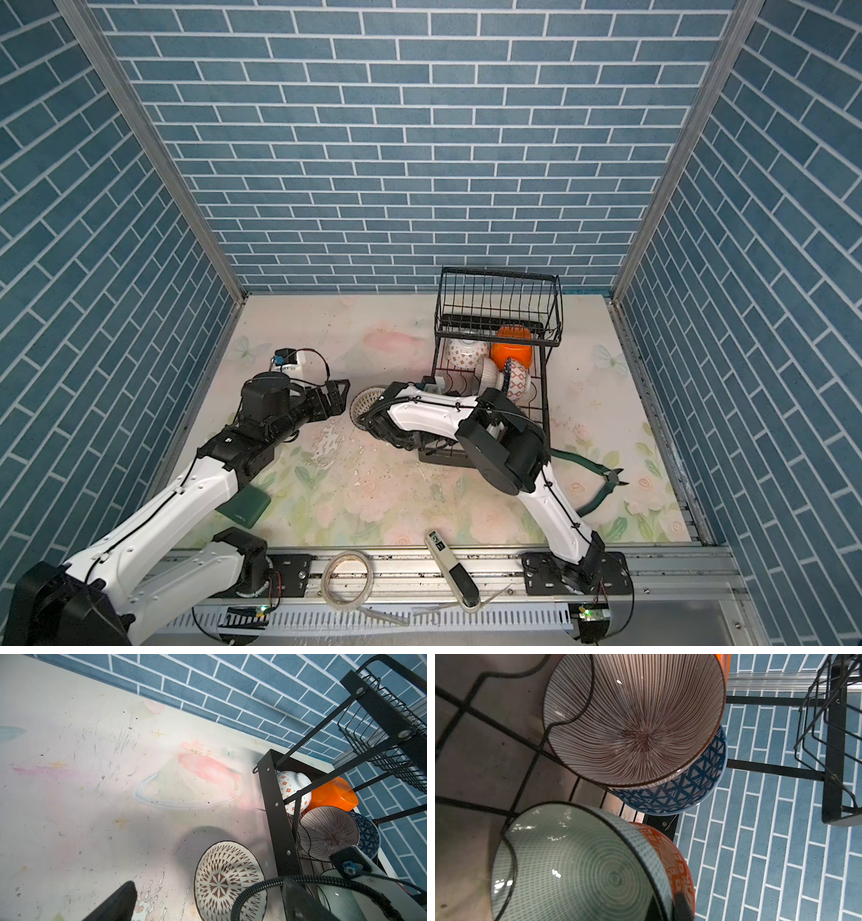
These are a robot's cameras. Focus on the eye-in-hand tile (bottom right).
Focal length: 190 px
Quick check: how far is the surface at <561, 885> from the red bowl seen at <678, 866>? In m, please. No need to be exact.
0.09 m
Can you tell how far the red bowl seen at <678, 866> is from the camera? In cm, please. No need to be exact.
15 cm
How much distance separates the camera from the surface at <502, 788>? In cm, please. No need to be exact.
13 cm
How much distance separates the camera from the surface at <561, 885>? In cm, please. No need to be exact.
13 cm
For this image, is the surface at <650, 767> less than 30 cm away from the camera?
Yes
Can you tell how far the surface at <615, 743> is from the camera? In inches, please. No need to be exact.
6 in
